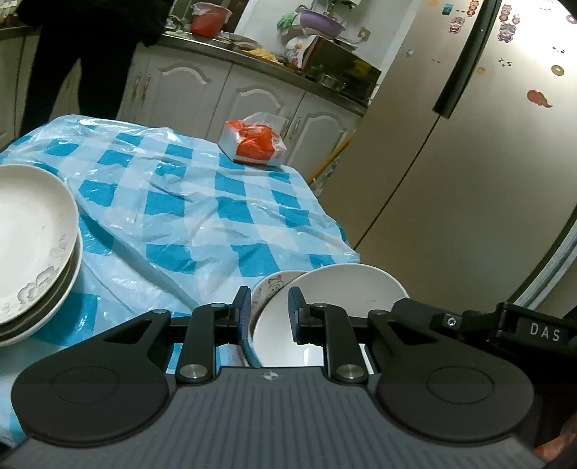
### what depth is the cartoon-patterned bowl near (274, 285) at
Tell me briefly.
Roughly 17.2 cm from the viewpoint.

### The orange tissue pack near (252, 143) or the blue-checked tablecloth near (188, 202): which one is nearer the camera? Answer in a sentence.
The nearer one is the blue-checked tablecloth.

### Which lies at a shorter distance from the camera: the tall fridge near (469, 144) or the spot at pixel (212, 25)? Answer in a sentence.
Pretty sure it's the tall fridge near (469, 144).

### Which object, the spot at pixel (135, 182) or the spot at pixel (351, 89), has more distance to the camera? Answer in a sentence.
The spot at pixel (351, 89) lies farther out.

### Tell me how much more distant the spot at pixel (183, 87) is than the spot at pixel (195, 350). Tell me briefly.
Estimated 90.5 cm.

